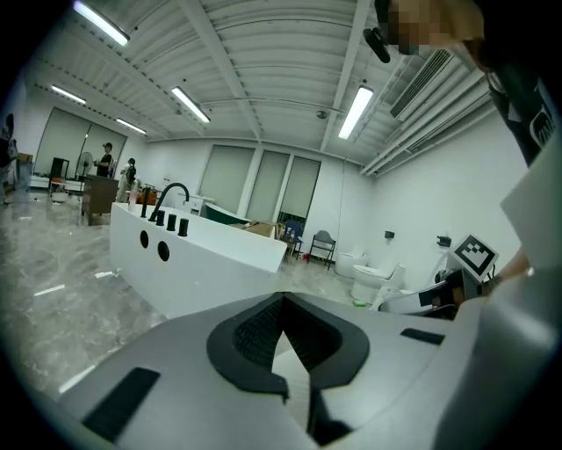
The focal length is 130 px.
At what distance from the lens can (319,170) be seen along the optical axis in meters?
3.436

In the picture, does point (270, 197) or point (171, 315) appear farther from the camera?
point (270, 197)

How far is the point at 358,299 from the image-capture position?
1607 mm

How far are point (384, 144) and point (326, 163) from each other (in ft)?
5.030

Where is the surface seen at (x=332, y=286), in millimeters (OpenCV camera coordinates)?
(798, 943, 1885)

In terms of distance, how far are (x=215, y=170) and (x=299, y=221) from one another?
9.923 ft

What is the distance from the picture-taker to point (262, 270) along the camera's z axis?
1.634ft

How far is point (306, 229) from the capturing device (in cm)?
348.4

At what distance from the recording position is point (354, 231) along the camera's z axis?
10.877 feet

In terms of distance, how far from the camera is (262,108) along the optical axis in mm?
2273

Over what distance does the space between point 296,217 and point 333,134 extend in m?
2.276

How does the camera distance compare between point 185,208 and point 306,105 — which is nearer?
point 306,105

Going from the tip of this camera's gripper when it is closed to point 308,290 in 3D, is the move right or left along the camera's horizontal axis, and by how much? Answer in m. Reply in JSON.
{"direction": "right", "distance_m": 0.352}

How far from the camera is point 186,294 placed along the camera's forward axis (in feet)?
1.843

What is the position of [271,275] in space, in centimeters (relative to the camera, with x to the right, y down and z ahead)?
(-3.5, 18.9, 49.2)

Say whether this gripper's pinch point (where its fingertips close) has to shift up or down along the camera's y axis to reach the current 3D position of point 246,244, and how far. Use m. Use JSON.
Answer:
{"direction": "down", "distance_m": 0.062}

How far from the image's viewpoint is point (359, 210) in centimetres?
327.8

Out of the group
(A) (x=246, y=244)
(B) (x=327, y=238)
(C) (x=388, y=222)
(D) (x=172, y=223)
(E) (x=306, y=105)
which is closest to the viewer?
(D) (x=172, y=223)

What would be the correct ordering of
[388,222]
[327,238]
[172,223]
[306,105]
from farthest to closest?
[327,238] > [388,222] > [306,105] > [172,223]

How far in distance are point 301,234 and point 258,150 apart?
105.75 inches

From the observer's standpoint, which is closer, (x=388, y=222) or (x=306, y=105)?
(x=306, y=105)

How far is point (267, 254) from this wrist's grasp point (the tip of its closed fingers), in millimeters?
631

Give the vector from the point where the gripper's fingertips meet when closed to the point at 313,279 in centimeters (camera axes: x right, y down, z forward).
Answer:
(51.1, 80.1, 192.6)

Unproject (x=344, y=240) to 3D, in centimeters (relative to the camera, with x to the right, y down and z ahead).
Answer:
(171.0, 37.9, 336.0)

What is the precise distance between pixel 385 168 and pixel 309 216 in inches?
92.17

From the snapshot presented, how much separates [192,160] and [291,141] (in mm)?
3247

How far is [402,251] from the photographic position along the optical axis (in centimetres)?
175.5
